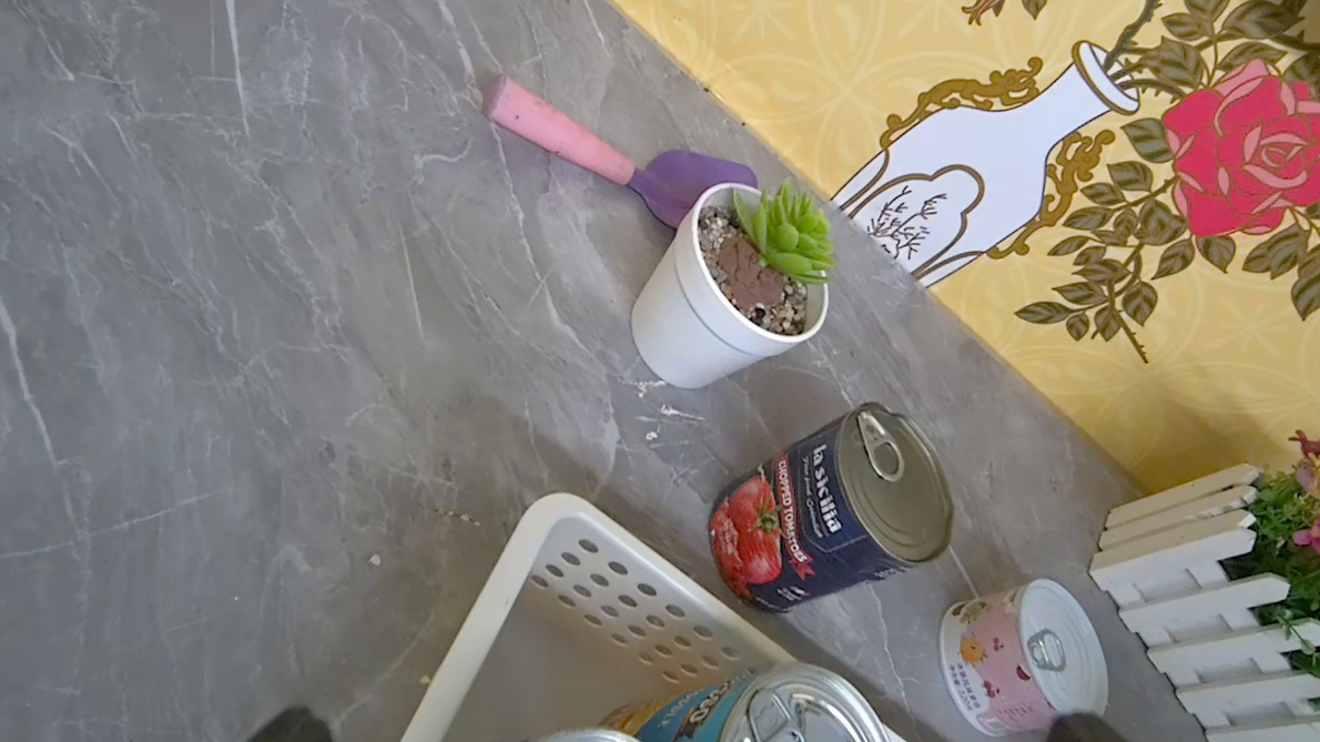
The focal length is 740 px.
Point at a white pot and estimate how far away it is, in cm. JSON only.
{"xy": [696, 336], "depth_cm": 39.7}
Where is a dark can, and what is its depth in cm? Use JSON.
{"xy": [836, 516], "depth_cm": 33.5}
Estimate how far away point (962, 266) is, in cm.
66.0
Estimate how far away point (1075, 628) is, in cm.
45.4
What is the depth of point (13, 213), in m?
0.295
